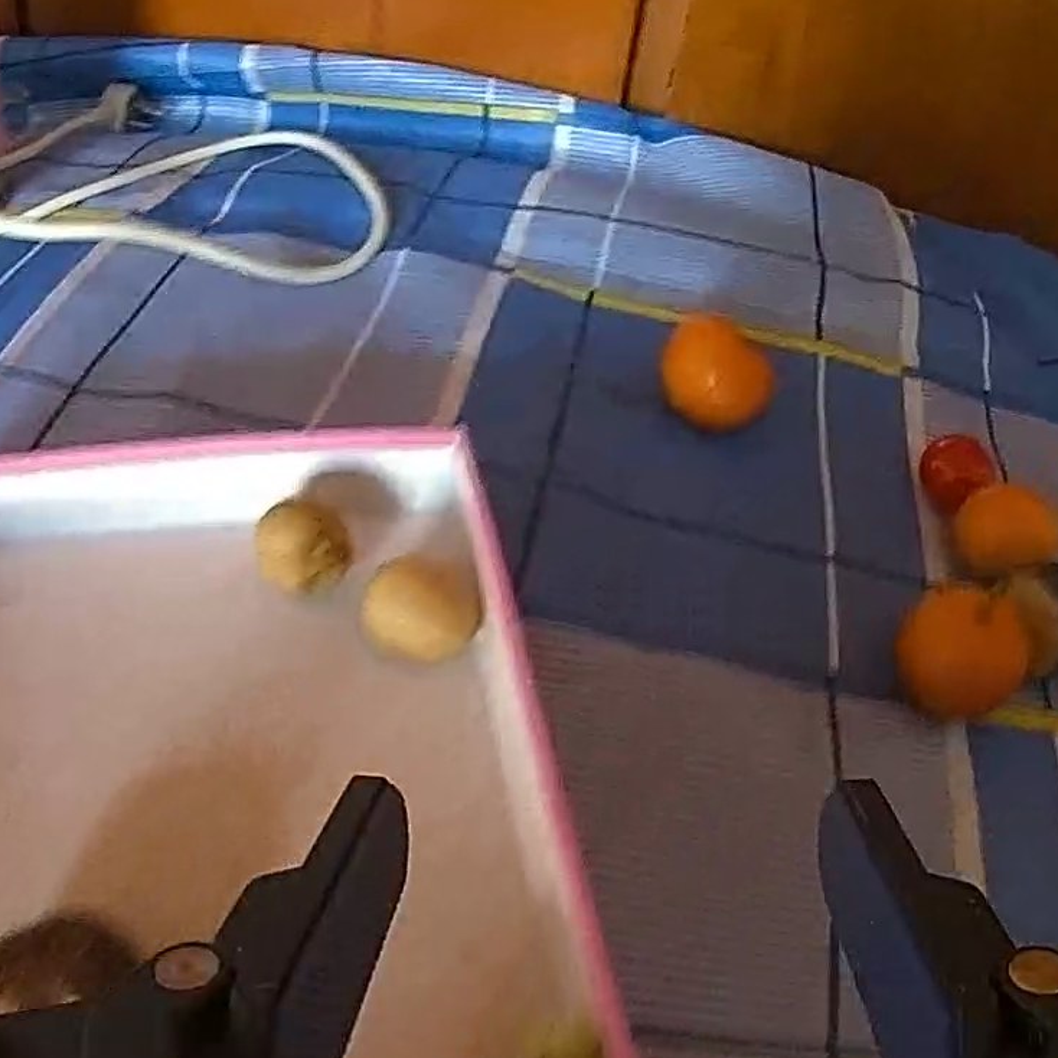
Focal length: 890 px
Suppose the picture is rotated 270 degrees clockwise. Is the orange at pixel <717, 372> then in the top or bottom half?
Top.
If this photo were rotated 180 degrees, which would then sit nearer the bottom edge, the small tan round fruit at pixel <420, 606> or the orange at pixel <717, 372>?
The orange.
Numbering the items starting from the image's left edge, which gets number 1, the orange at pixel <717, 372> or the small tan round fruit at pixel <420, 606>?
The small tan round fruit.
